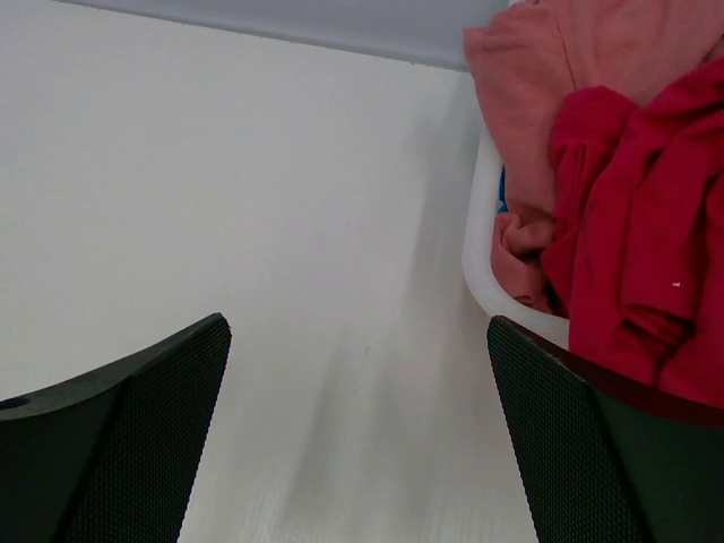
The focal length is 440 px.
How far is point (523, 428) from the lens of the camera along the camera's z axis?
0.12 meters

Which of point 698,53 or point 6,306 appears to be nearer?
point 698,53

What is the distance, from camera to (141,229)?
0.34 meters

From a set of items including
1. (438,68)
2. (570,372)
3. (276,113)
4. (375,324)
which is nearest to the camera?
(570,372)

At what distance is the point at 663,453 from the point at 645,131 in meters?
0.15

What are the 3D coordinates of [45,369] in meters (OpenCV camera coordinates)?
(-0.211, 0.065, 0.290)

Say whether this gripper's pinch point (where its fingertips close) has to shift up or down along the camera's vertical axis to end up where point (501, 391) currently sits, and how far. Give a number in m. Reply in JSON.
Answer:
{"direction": "down", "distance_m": 0.020}

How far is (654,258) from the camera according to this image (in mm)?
159

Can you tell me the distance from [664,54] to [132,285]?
1.135ft

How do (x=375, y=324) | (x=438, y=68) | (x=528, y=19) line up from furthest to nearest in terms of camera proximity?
(x=438, y=68) > (x=375, y=324) > (x=528, y=19)

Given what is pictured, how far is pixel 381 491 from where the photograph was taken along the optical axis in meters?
0.26

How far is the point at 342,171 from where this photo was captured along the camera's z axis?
37.5cm

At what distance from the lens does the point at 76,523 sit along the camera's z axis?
0.07 metres

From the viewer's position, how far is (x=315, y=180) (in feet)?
1.22

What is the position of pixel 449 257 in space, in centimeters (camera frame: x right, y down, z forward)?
(6.5, -1.0, 33.4)

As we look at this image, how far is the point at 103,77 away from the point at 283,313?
32.5 cm

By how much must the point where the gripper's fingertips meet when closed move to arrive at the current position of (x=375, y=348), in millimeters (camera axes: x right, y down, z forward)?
(10, 34, 149)

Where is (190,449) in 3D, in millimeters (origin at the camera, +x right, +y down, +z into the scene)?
(-46, 48, 118)

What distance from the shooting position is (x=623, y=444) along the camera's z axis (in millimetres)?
73

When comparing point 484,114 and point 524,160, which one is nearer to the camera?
point 524,160

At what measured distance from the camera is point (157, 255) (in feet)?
1.09

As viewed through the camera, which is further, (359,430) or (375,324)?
(375,324)

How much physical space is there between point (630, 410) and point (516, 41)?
0.700 feet

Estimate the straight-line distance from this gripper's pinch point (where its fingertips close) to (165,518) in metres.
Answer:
0.07

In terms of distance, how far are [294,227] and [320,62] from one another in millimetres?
205

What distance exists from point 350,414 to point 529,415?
180 mm

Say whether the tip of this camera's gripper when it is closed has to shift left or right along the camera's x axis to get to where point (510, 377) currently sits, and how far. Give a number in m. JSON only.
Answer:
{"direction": "right", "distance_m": 0.046}
